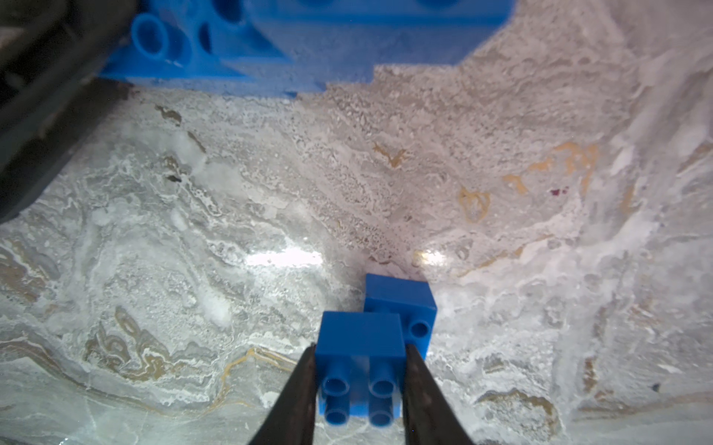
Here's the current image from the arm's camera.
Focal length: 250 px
Compare the surface at 406,299 with the surface at 214,427: which one is closer to the camera? -> The surface at 406,299
I'm checking: the square blue lego brick at 360,335 further than 0.2 m from the camera? -> No
What is the distance between the camera and the surface at 601,95? -> Approximately 0.098 m
How far off is the surface at 197,329 from whoever took this picture? -> Approximately 0.141 m
How far into the scene is the surface at 539,231, counting from the camera? -> Approximately 0.115 m
